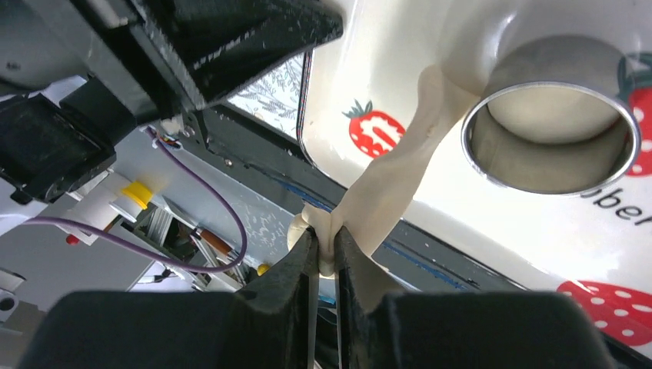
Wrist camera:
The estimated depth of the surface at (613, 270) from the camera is 212 millimetres.
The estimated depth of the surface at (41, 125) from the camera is 288 millimetres.
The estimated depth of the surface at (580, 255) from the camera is 218 millimetres.
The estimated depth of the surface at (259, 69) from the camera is 164 millimetres.
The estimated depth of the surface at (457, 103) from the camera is 163 millimetres.
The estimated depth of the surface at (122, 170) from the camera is 737 millimetres.
